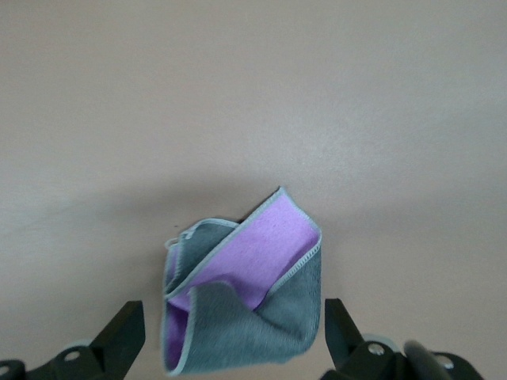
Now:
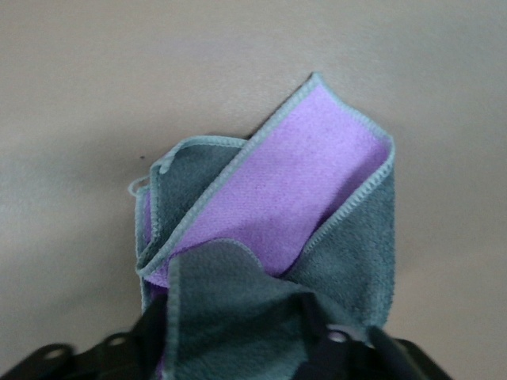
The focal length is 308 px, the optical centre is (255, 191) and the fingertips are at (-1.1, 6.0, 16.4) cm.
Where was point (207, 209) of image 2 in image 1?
[211, 262]
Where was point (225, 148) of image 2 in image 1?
[225, 227]
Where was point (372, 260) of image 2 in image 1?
[307, 302]
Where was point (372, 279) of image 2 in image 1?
[307, 313]
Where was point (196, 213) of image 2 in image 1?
[204, 264]
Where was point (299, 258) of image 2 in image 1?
[264, 299]
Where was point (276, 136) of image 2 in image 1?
[255, 224]
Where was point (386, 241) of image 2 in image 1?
[315, 290]
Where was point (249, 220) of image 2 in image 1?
[234, 272]
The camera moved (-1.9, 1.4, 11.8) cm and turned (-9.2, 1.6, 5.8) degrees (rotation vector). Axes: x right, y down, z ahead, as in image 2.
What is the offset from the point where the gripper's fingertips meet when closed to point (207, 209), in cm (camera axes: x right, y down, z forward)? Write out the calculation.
In image 1: (211, 262)
Lens distortion: small
With the camera's turn undone = (211, 262) rotated by (9.2, -1.6, -5.8) degrees = (208, 216)
Shift in y = 216 − 209 = 7 px, too small to triangulate
Estimated depth ≈ 15.4 cm
Right of the camera = (x − centre x) × depth ÷ focal length = (207 − 255) × 15.4 ÷ 308 = -2.4 cm
Down from the camera = (y − centre y) × depth ÷ focal length = (209 − 191) × 15.4 ÷ 308 = 0.9 cm
From the fingertips = (right, down, depth) − fingertips = (-2.4, 0.9, 15.4) − (-1.1, 6.0, 16.4) = (-1.3, -5.1, -1.0) cm
Would the fingertips close on that exact spot? no
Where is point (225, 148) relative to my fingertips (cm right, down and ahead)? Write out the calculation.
In image 1: (225, 227)
Lens distortion: small
With the camera's turn undone = (225, 227) rotated by (9.2, -1.6, -5.8) degrees = (218, 181)
Shift in y = 181 − 148 = 33 px
Pixels from centre = 181 − 191 = -10 px
Depth = (focal length × move down − pixels from centre × move ahead) ÷ shift = (308 × 1.4 − (-10) × 11.8) ÷ 33 = (431.2 − (-118)) ÷ 33 = 549.2 ÷ 33 = 16.6 cm
Right of the camera = (x − centre x) × depth ÷ focal length = (225 − 255) × 16.6 ÷ 308 = -1.6 cm
Down from the camera = (y − centre y) × depth ÷ focal length = (148 − 191) × 16.6 ÷ 308 = -2.3 cm
From the fingertips = (right, down, depth) − fingertips = (-1.6, -2.3, 16.6) − (-1.1, 6.0, 16.4) = (-0.5, -8.3, 0.2) cm
Would the fingertips close on that exact spot? no
